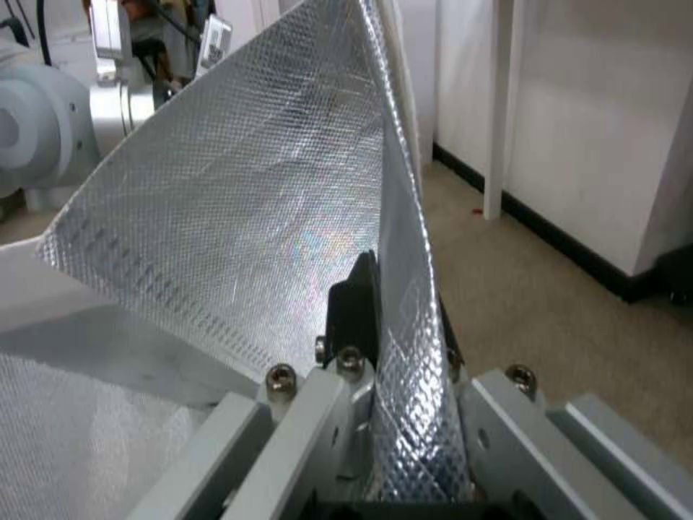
Which is farther from the spot the photo was taken from, the surface at (624, 54) or the surface at (506, 41)? Reply in plain English.
The surface at (506, 41) is further away.
Please compute the straight-line distance between the surface at (624, 54) and the surface at (432, 79). Reply in plain English.
About 75.1 centimeters apart.
For this image, determine the depth of the surface at (432, 79). Reply in plain English.
About 141.6 centimeters from the camera.
Seen from the camera, which is farther off, the surface at (572, 138) or the surface at (437, 125)? Reply in plain English.
The surface at (437, 125) is more distant.
Does the gap between the lens and the surface at (547, 92) exceed 200 centimeters? True or false?
false
Let me check the distance from the surface at (437, 125) to the surface at (506, 41). Reply in plain English.
approx 55.3 centimeters
Say the depth of the surface at (563, 182). Reply in plain English.
Its depth is about 95.0 centimeters.
